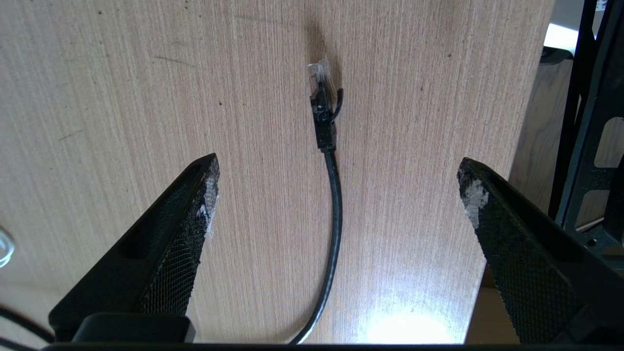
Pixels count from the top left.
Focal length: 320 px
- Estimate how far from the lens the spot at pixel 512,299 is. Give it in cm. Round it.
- 8 cm
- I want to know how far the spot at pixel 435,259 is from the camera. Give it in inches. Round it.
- 7 in
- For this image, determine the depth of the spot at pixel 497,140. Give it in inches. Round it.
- 6 in
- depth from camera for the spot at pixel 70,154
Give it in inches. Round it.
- 7 in
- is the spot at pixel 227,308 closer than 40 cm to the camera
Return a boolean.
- true
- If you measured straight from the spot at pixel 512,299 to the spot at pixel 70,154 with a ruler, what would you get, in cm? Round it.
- 22 cm
